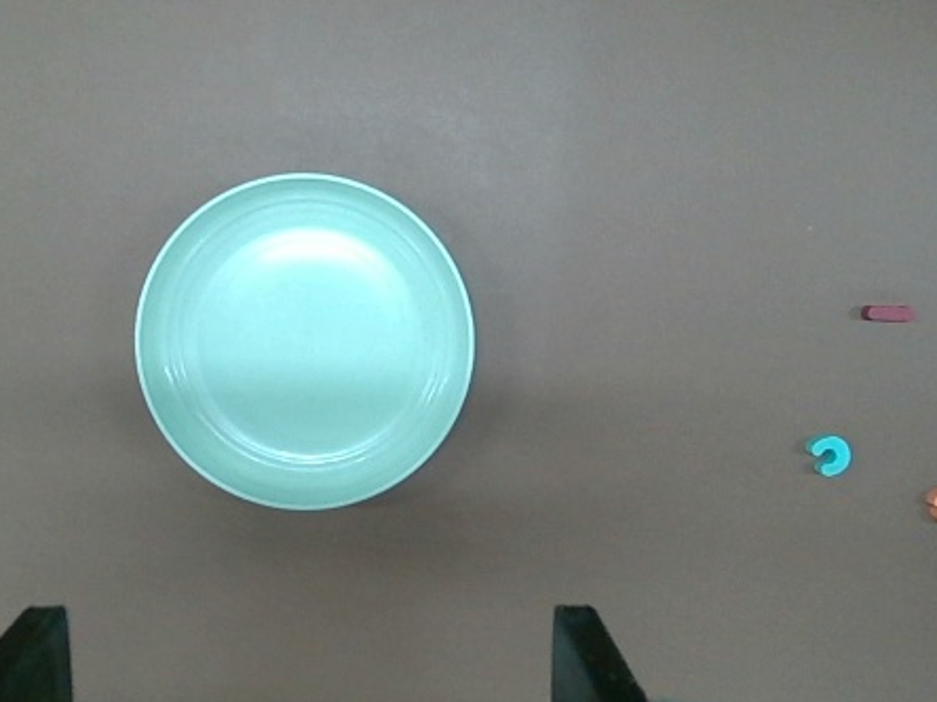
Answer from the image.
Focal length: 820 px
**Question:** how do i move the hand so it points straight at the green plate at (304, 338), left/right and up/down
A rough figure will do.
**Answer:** Left: 3cm, up: 2cm

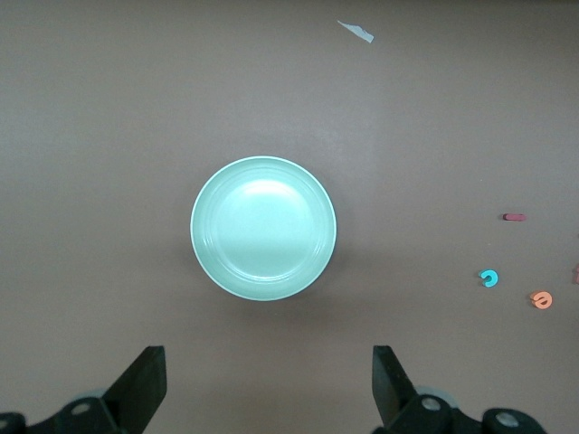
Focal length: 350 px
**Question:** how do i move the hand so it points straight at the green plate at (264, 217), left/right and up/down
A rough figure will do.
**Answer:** Left: 3cm, up: 4cm

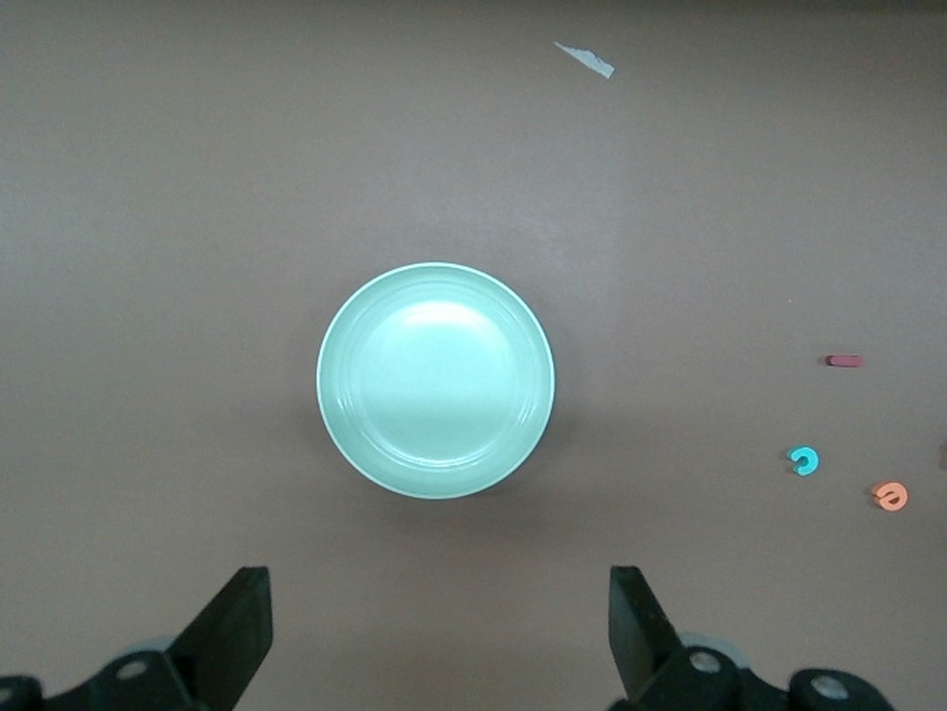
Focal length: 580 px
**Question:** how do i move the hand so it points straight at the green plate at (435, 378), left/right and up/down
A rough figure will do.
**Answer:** Left: 3cm, up: 2cm

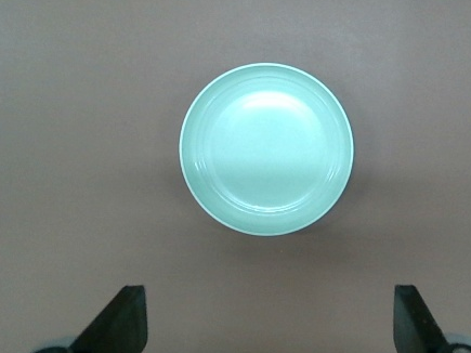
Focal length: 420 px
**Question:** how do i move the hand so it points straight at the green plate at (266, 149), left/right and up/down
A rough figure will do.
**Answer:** Left: 3cm, up: 2cm

